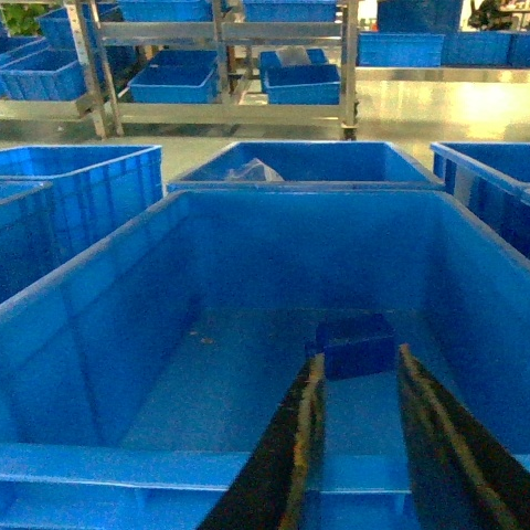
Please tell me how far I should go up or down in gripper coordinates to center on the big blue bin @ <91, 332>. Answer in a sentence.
Move the gripper 11.9cm down.

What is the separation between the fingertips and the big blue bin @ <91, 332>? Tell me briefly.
26.4cm, roughly.

